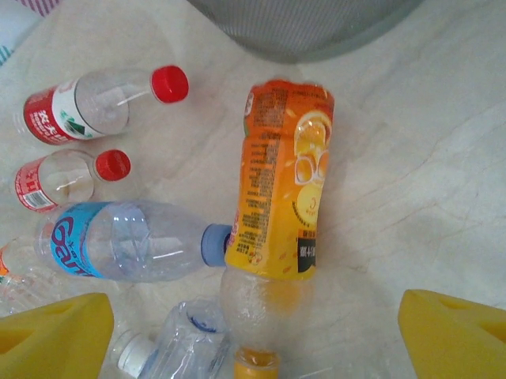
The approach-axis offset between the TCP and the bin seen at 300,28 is 0.163 metres.
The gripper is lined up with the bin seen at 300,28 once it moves 0.032 metres to the right and 0.079 metres up.
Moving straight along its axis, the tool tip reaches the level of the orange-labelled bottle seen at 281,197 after 0.100 metres.
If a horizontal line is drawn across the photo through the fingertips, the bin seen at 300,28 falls above it.
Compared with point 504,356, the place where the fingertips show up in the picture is higher.
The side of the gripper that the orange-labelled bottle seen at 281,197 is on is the right.
